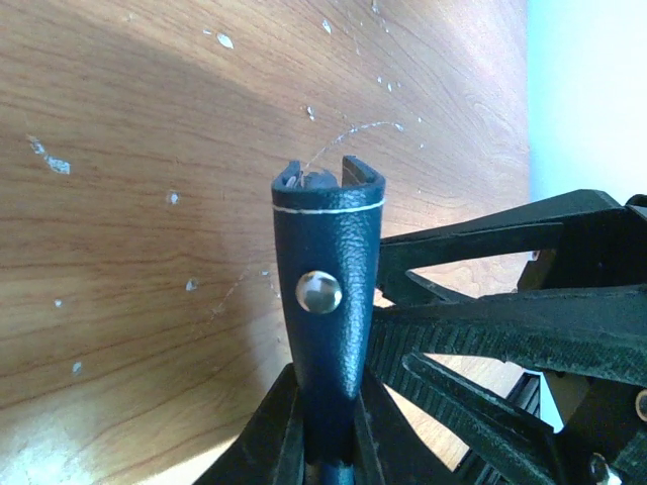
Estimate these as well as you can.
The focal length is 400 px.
<question>What's the depth to the spot at pixel (400, 265), in inches? Leave out the unit.</question>
<answer>5.3</answer>
<question>Tell me how far into the scene the spot at pixel (597, 393) sits, measured from the camera. [inches] Leave out the unit.</question>
<answer>3.7</answer>
<question>How far from the camera would you say the spot at pixel (310, 56) is, in inches? Leave out the unit.</question>
<answer>6.9</answer>
<question>Okay, how far behind the spot at pixel (242, 73) does the spot at pixel (619, 69) sit, in inches? Leave out the unit.</question>
<answer>17.4</answer>
<question>Distance of the spot at pixel (98, 163) from the lens, in inches? Leave out the unit.</question>
<answer>4.0</answer>
